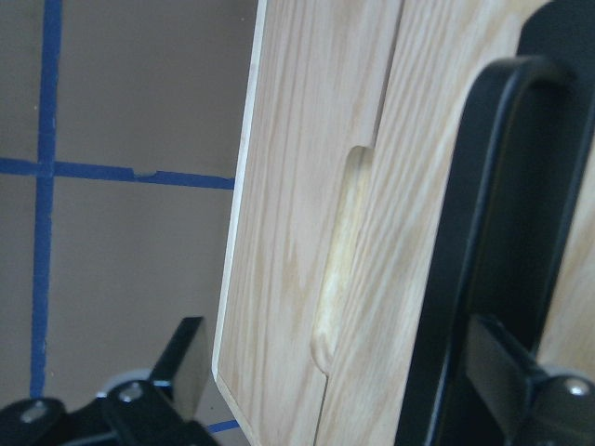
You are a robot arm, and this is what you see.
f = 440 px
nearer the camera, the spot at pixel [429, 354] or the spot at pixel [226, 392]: The spot at pixel [429, 354]
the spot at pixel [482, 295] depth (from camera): 13.2 centimetres
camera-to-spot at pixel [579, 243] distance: 13.1 centimetres
